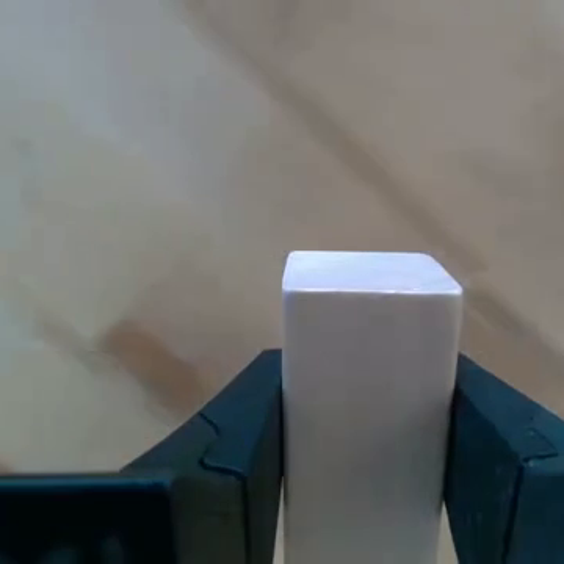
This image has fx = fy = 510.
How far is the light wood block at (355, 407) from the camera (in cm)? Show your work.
Actual span ≈ 2.7 cm
Opposite edges: (284, 407), (448, 407)
Apparent span = 448 - 284 = 164 px
Depth = focal length · actual span / apparent span = 510 · 2.7 / 164 = 8.4 cm
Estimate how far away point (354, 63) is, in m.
0.126
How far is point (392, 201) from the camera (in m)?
0.133
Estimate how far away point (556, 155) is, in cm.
13.2
